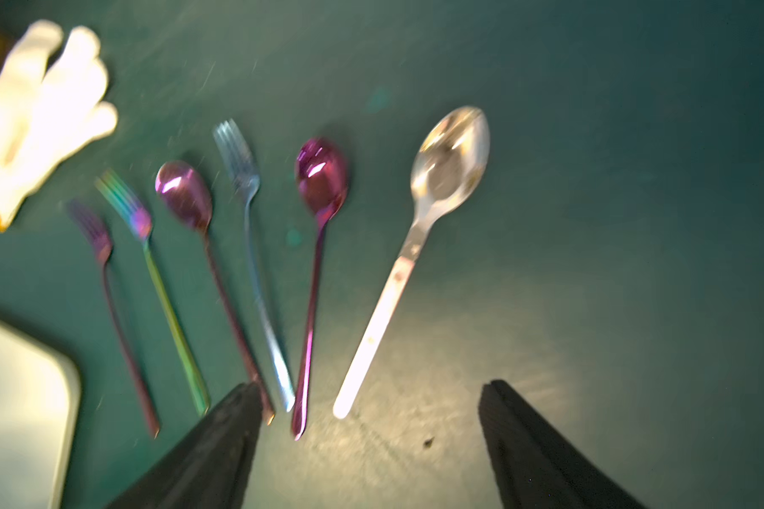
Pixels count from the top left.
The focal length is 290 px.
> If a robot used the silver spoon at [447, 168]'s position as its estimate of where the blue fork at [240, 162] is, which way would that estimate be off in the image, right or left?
right
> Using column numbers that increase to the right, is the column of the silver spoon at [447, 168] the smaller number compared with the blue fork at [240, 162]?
no
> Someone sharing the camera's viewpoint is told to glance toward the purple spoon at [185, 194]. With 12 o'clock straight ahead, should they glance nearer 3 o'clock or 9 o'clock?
9 o'clock
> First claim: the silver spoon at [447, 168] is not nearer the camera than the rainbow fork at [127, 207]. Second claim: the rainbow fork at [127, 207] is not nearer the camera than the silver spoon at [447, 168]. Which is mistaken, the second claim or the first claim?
the first claim
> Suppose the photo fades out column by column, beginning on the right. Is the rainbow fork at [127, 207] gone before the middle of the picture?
no
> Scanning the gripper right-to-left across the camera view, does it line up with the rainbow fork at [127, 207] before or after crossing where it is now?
after
